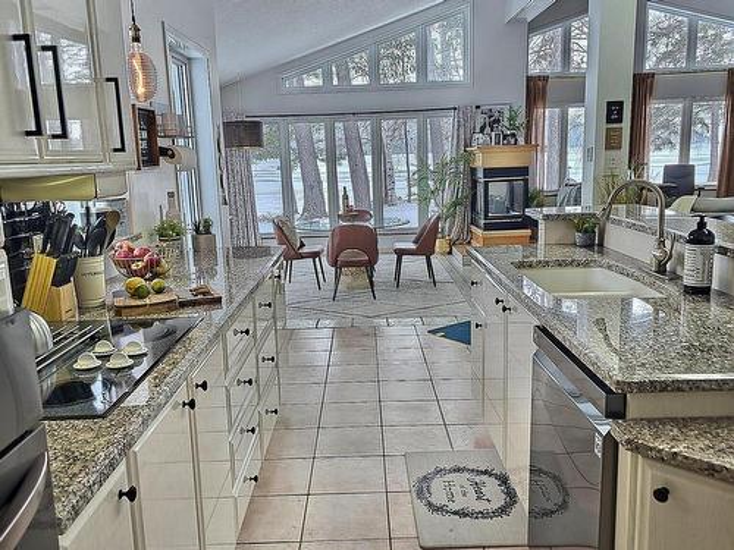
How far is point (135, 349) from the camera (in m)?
1.673
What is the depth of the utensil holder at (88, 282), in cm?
223.6
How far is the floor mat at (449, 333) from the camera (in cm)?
514.5
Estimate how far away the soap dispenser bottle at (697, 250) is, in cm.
199.9
